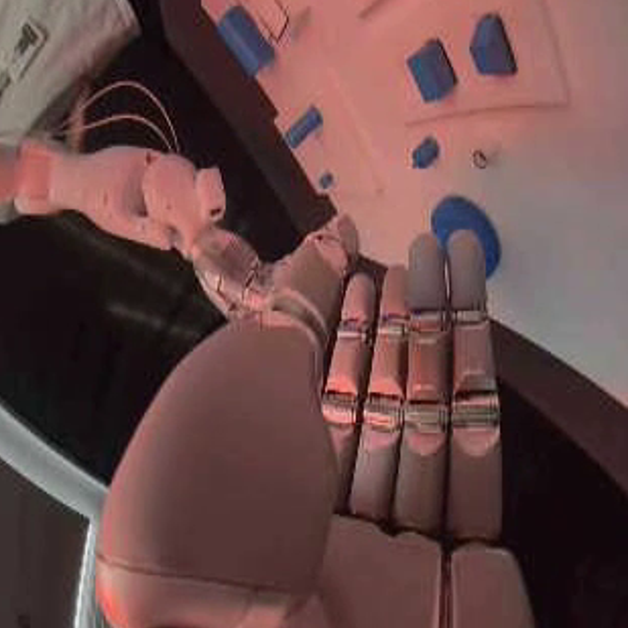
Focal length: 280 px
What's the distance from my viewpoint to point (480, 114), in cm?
13.0 cm
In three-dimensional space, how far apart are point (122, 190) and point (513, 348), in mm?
522 mm
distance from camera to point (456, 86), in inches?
5.0 in
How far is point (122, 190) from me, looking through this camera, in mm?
334 mm
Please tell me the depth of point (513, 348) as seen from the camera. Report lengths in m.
0.243 m
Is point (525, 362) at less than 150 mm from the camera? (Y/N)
N
